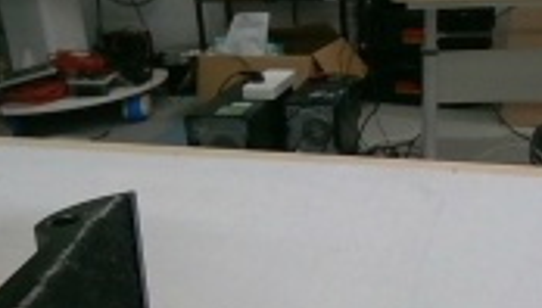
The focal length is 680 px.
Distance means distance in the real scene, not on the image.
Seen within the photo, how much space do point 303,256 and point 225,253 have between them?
4.0 centimetres

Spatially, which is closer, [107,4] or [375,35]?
[375,35]

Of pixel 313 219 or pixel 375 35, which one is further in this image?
pixel 375 35

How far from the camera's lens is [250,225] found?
373mm

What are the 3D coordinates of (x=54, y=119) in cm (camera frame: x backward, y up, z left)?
(-301.6, 13.9, 90.8)

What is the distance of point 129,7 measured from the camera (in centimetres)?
350.1

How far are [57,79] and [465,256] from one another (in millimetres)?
2826

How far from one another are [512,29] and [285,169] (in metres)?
2.220

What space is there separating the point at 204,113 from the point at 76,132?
1.303 m

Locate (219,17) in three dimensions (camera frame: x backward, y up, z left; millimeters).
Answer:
(-3350, 651, 233)

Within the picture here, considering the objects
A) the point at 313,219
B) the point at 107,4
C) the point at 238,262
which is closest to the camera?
the point at 238,262

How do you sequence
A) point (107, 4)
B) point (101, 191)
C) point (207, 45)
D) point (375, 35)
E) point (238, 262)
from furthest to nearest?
point (107, 4)
point (207, 45)
point (375, 35)
point (101, 191)
point (238, 262)

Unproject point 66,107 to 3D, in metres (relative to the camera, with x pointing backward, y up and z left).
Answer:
(-2.805, 0.179, 0.796)

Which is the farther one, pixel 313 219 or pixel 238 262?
pixel 313 219

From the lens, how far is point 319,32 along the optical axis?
2886mm

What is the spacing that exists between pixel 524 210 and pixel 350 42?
2.645 m

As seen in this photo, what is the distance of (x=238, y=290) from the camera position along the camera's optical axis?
30.8 cm

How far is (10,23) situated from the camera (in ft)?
9.747

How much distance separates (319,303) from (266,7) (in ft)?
9.875

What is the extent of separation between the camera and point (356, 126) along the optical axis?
2004 millimetres

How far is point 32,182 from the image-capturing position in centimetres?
47.1

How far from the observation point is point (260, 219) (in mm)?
381

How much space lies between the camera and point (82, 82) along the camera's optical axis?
9.609 feet
